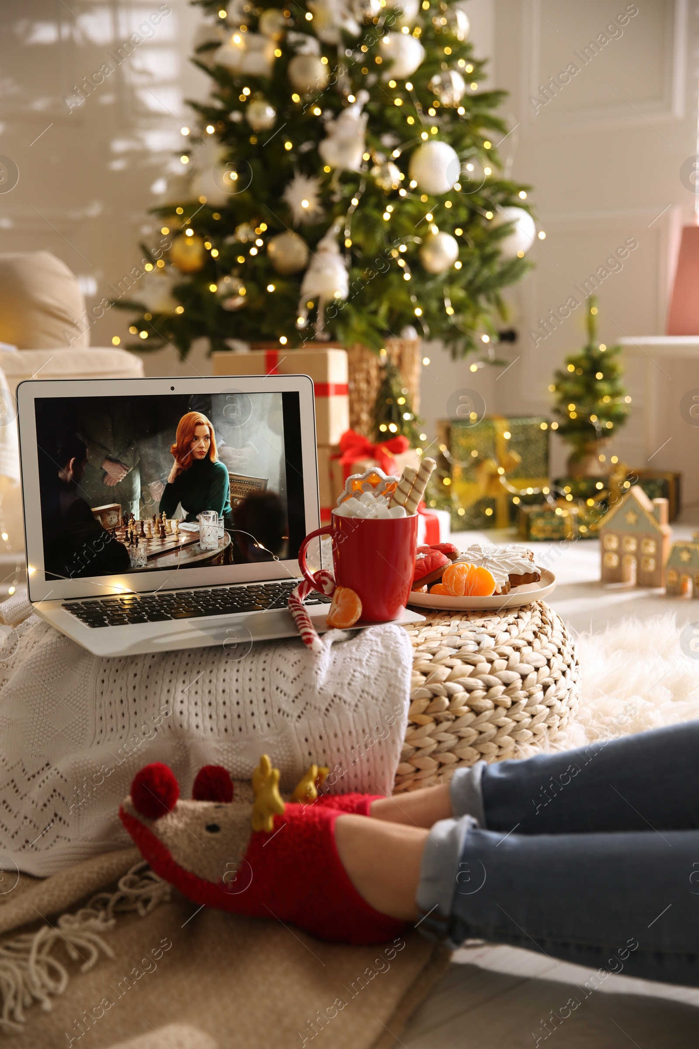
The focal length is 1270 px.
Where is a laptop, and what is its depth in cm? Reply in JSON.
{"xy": [168, 508], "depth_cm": 129.5}
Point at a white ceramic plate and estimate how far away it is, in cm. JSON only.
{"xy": [489, 601], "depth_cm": 134.4}
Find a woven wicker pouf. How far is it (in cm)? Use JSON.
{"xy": [486, 689], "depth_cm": 122.6}
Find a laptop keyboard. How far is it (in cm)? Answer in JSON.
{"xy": [187, 604], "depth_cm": 125.8}
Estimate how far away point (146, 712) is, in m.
1.181
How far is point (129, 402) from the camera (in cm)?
129.3
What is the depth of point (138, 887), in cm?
115.6
